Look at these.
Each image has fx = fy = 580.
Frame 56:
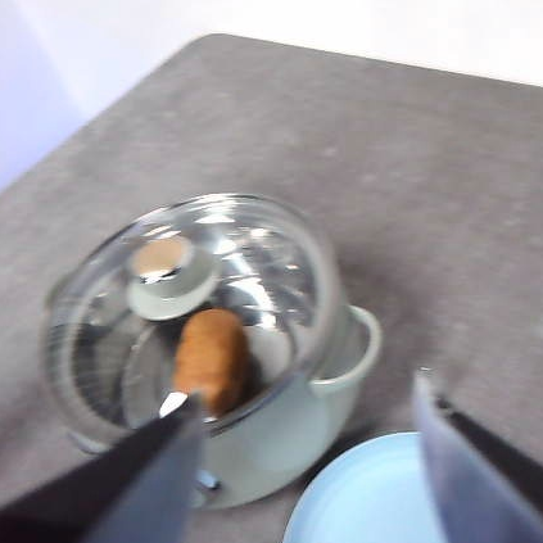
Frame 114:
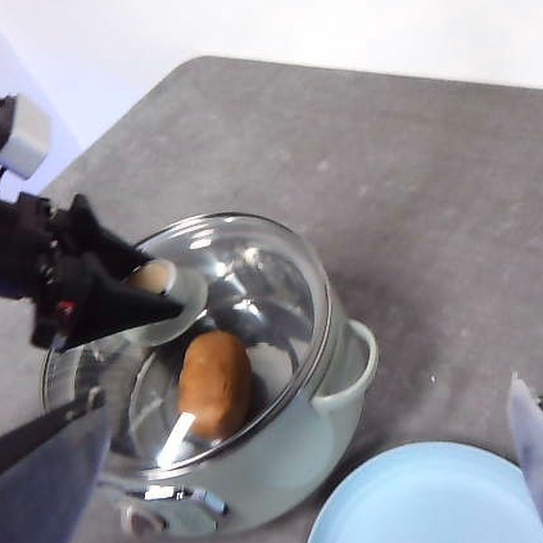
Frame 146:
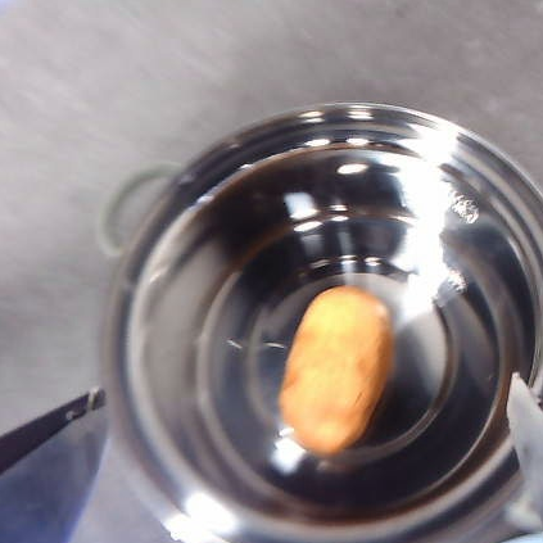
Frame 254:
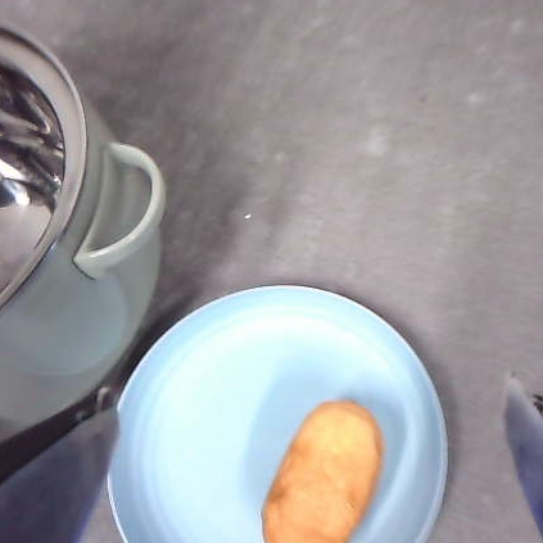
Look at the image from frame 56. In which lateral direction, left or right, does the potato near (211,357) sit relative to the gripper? left
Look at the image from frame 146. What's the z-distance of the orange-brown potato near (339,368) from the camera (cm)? 30.5
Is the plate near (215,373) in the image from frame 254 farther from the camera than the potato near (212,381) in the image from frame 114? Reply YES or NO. NO
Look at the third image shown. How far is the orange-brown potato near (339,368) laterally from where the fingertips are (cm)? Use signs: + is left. -1.4
